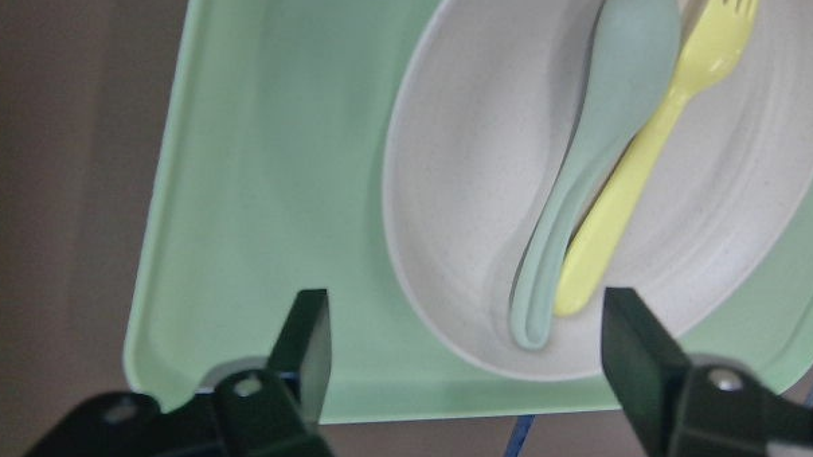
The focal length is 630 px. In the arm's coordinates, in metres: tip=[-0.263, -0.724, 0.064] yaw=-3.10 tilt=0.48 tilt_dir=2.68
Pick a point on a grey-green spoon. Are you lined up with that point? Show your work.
Grey-green spoon: pixel (638, 30)
Where the gripper would land: (397, 232)
Error right in the picture ≈ 0.097 m
Error up in the picture ≈ 0.052 m
Picture right, in the arm's axes = (cos(yaw), sin(yaw)) = (cos(-3.10), sin(-3.10)) = (-0.999, -0.042)
Picture up, in the arm's axes = (-sin(yaw), cos(yaw)) = (0.042, -0.999)
Move = error right × picture right + error up × picture up = 0.097 × (-0.999, -0.042) + 0.052 × (0.042, -0.999) = (-0.095, -0.056) m
New position = tip + move = (-0.263, -0.724) + (-0.095, -0.056) = (-0.358, -0.780) m
Length of the move = √((-0.095)² + (-0.056)²) = 0.110 m
Lined up (within 0.02 m)? 0.110 ≥ 0.02, so no
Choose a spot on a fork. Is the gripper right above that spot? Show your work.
Fork: pixel (710, 54)
Where the gripper would land: (397, 232)
Error right in the picture ≈ 0.129 m
Error up in the picture ≈ 0.040 m
Picture right, in the arm's axes = (cos(yaw), sin(yaw)) = (cos(-3.10), sin(-3.10)) = (-0.999, -0.042)
Picture up, in the arm's axes = (-sin(yaw), cos(yaw)) = (0.042, -0.999)
Move = error right × picture right + error up × picture up = 0.129 × (-0.999, -0.042) + 0.040 × (0.042, -0.999) = (-0.127, -0.045) m
New position = tip + move = (-0.263, -0.724) + (-0.127, -0.045) = (-0.390, -0.769) m
Length of the move = √((-0.127)² + (-0.045)²) = 0.135 m
Lined up (within 0.02 m)? 0.135 ≥ 0.02, so no
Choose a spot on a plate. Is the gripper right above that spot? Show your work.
Plate: pixel (492, 88)
Where the gripper would land: (397, 232)
Error right in the picture ≈ 0.046 m
Error up in the picture ≈ 0.035 m
Picture right, in the arm's axes = (cos(yaw), sin(yaw)) = (cos(-3.10), sin(-3.10)) = (-0.999, -0.042)
Picture up, in the arm's axes = (-sin(yaw), cos(yaw)) = (0.042, -0.999)
Move = error right × picture right + error up × picture up = 0.046 × (-0.999, -0.042) + 0.035 × (0.042, -0.999) = (-0.044, -0.037) m
New position = tip + move = (-0.263, -0.724) + (-0.044, -0.037) = (-0.307, -0.761) m
Length of the move = √((-0.044)² + (-0.037)²) = 0.057 m
Lined up (within 0.02 m)? 0.057 ≥ 0.02, so no
